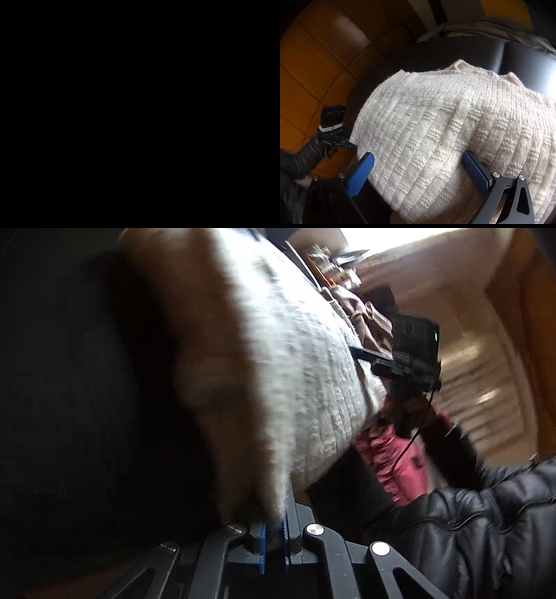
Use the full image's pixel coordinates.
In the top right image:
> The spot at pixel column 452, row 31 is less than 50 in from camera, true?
yep
